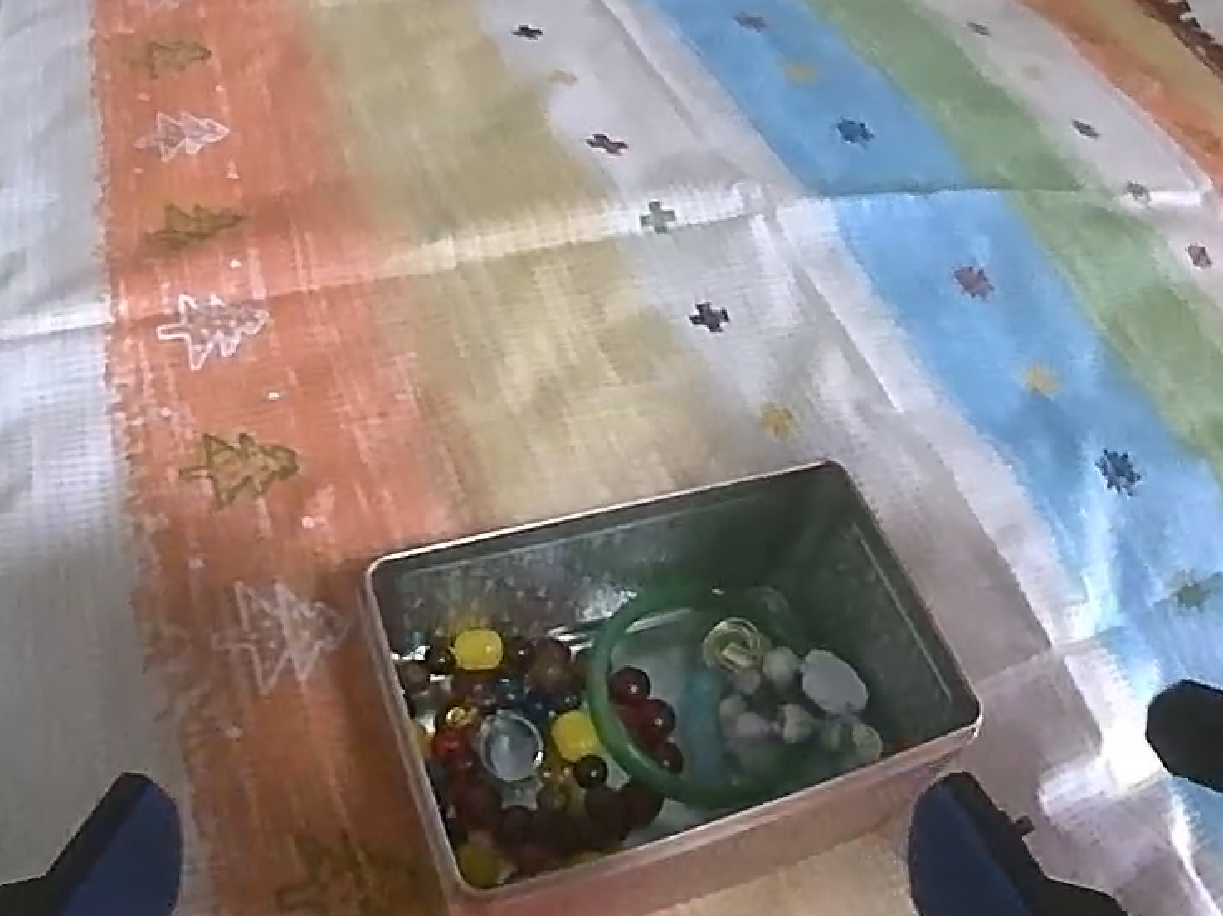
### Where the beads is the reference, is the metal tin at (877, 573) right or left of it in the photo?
right

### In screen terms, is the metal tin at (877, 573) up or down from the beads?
up

